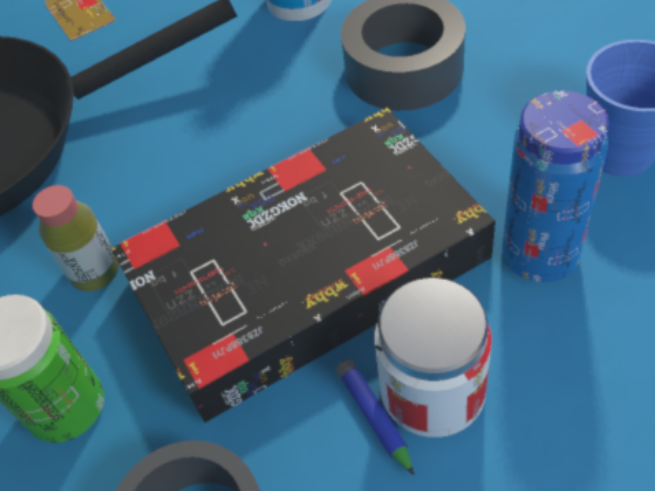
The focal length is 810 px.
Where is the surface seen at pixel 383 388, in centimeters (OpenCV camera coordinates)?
(3.8, 9.7, 54.9)

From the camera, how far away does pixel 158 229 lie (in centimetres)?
63.6

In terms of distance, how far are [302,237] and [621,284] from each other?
0.245 m

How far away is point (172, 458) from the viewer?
52.5cm

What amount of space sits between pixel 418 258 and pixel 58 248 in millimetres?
274

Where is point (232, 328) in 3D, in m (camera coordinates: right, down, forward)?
(-0.067, 0.059, 0.576)

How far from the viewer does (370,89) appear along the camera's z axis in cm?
74.6

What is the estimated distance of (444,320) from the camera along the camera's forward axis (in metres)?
0.506

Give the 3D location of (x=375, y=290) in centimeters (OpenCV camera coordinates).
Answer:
(3.5, 3.2, 58.5)

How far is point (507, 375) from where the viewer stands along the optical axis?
587 mm

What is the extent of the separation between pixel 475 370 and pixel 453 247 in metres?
0.124

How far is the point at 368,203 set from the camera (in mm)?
629

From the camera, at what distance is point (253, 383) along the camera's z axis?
0.586m

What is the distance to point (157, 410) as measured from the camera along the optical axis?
0.600 m

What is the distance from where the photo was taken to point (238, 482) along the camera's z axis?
0.512m
